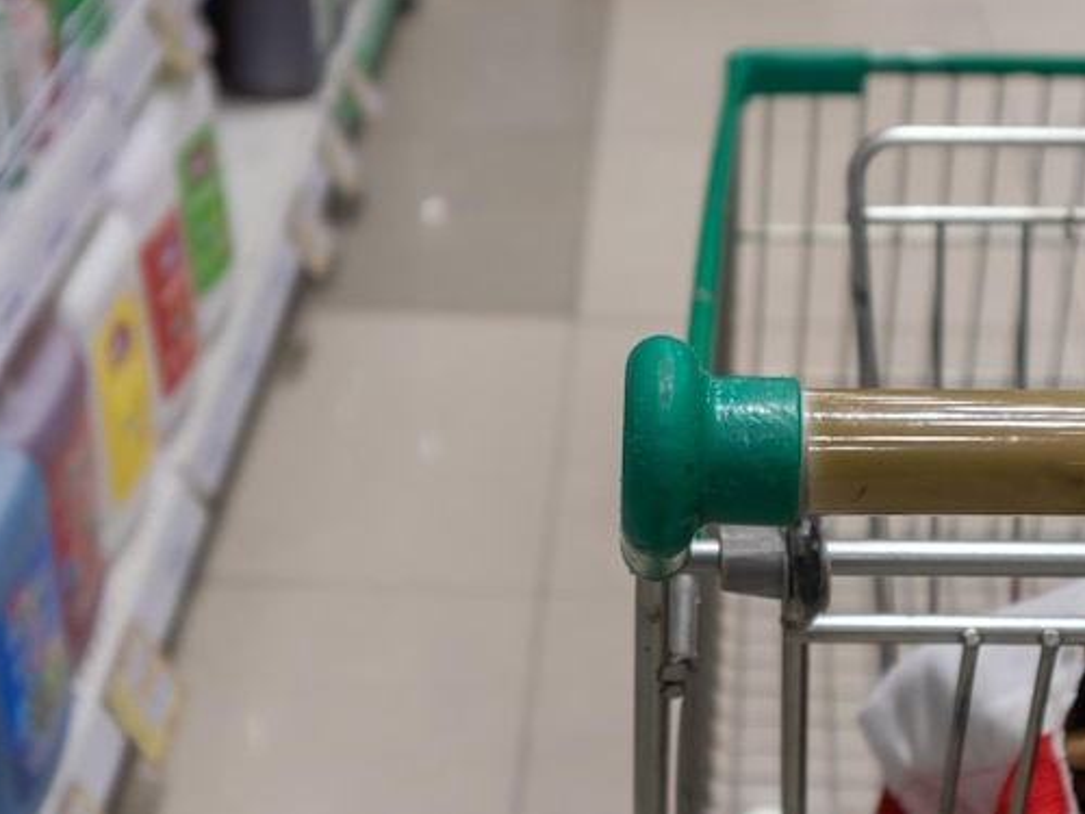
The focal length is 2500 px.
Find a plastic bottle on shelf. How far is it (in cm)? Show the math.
Location: (113, 372)
Edges: (105, 220), (122, 545)
Size in pixels = sqrt((122 - 105)**2 + (545 - 220)**2) = 325 px
Real size ~ 27.5 cm
Distance from the camera = focal length * real size / size in pixels = 2500 * 27.5 / 325 = 211.5 cm
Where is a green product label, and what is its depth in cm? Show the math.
Location: (202, 209)
Edges: (198, 131), (209, 291)
Size in pixels = sqrt((209 - 198)**2 + (291 - 131)**2) = 160 px
Real size ~ 15.3 cm
Distance from the camera = focal length * real size / size in pixels = 2500 * 15.3 / 160 = 239.1 cm
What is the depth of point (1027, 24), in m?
3.481
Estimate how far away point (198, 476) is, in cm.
227.0
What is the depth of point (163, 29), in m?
2.151
